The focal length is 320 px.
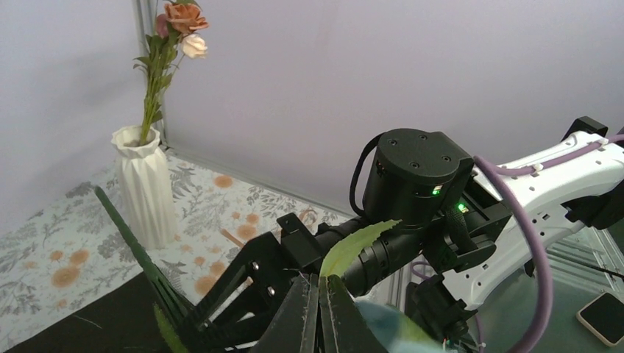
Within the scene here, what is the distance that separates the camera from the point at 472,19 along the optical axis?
55.3 cm

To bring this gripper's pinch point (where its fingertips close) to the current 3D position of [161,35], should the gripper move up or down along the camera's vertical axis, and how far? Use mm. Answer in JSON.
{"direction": "up", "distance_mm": 239}

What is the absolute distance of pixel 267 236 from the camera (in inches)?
8.88

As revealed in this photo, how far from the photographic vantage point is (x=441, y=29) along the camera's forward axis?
57.5 centimetres

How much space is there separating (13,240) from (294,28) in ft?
2.192

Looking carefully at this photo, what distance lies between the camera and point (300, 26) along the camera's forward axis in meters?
0.643

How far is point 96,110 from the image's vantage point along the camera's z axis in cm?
69.2

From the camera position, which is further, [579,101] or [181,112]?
[181,112]

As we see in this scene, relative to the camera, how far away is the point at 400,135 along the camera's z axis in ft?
0.781

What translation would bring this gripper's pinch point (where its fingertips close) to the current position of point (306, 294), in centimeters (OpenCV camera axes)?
(-0.3, -0.6, -1.8)

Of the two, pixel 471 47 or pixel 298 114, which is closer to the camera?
pixel 471 47

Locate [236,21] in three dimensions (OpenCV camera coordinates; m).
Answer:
(-0.163, -0.327, 0.673)

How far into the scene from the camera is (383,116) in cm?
70.2

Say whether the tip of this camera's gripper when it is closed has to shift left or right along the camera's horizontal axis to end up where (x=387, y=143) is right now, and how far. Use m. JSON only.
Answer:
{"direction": "right", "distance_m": 0.051}

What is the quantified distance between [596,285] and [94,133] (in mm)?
1230

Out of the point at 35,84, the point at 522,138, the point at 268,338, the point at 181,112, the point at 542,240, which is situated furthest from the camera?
the point at 181,112

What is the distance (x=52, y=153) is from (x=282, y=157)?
487 millimetres

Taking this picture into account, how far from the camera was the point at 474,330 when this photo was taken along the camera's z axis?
620 millimetres

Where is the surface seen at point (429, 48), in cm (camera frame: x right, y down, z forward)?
(22.0, -24.1, 59.9)

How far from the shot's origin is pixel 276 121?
2.580ft

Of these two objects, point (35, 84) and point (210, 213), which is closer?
point (35, 84)

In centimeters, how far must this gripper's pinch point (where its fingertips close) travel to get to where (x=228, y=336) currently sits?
12.6

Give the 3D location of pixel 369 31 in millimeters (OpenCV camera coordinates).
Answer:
(108, -279, 612)

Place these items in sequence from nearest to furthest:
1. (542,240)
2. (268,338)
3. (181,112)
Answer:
(268,338) < (542,240) < (181,112)

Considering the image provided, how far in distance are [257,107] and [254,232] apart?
0.302 m

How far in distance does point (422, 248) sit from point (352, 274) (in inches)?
3.20

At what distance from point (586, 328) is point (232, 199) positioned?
0.816 metres
